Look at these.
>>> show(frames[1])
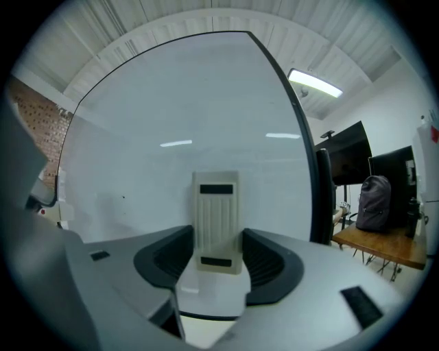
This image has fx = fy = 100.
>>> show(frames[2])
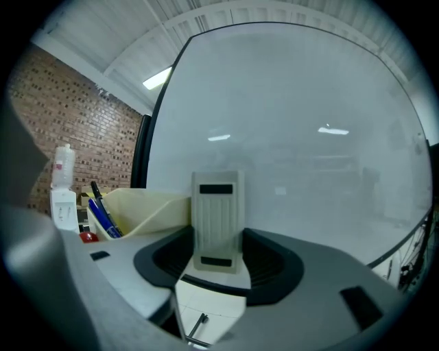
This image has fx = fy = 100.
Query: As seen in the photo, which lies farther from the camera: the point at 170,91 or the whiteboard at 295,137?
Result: The point at 170,91.
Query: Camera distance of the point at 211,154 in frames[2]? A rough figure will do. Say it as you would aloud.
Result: Fourteen centimetres.
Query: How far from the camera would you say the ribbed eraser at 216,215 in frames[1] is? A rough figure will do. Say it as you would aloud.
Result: Nine centimetres.
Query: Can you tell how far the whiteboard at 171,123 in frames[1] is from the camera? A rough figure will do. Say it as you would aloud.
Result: Fifteen centimetres.
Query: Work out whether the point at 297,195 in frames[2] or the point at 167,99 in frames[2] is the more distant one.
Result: The point at 167,99 in frames[2].
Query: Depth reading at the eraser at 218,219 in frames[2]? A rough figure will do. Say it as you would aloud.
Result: Nine centimetres.
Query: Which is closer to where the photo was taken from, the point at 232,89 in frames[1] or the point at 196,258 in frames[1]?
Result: The point at 196,258 in frames[1].
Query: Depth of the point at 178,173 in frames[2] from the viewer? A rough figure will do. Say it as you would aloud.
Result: Fifteen centimetres.
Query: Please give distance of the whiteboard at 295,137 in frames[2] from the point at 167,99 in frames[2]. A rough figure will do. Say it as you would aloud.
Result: Twenty-five centimetres.
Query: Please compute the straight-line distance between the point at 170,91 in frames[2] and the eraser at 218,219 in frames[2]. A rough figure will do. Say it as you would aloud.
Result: Twenty-seven centimetres.
